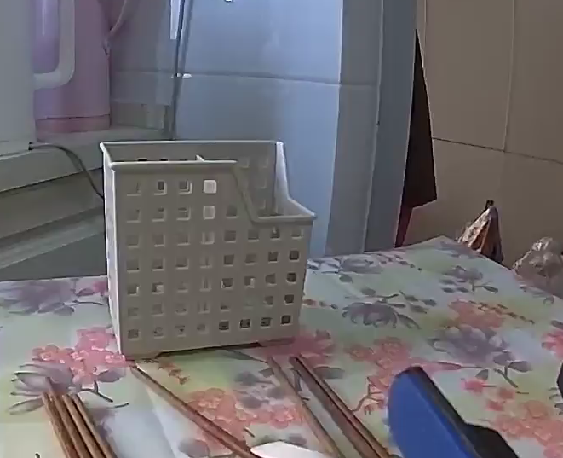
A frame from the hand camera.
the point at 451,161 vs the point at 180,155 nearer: point at 180,155
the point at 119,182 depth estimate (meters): 0.319
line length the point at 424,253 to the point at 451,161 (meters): 1.853
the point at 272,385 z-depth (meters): 0.361
